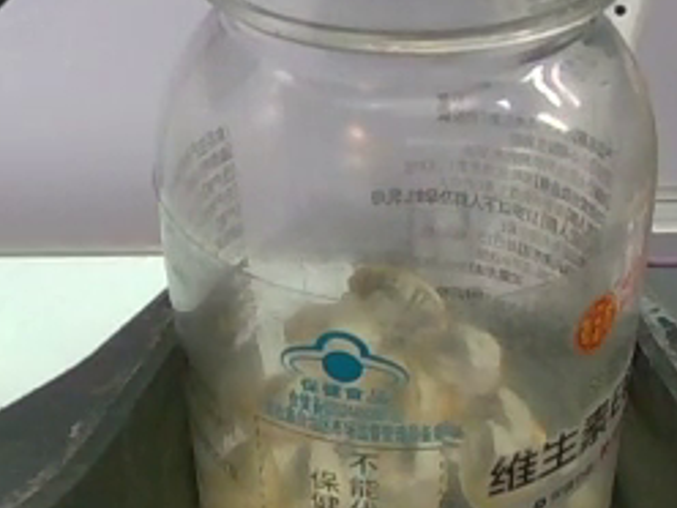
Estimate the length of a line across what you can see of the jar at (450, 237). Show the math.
Real size ~ 4.9 cm
Endpoints: (165, 237), (645, 237)
Size in the image = 645 - 165 = 480 px
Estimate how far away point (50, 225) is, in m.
0.867
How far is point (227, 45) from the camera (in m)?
0.098
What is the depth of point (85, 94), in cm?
80.6
